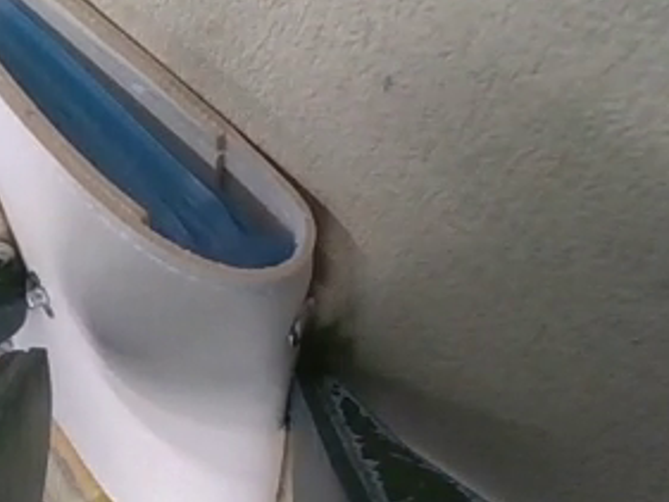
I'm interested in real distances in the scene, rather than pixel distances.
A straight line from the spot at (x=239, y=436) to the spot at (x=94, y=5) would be seven centimetres long.
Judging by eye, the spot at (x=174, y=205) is thirteen centimetres from the camera.
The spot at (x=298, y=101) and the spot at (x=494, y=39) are three centimetres apart.
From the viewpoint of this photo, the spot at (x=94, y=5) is thirteen centimetres away.
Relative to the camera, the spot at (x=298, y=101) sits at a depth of eleven centimetres.
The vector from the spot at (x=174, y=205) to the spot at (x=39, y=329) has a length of six centimetres.
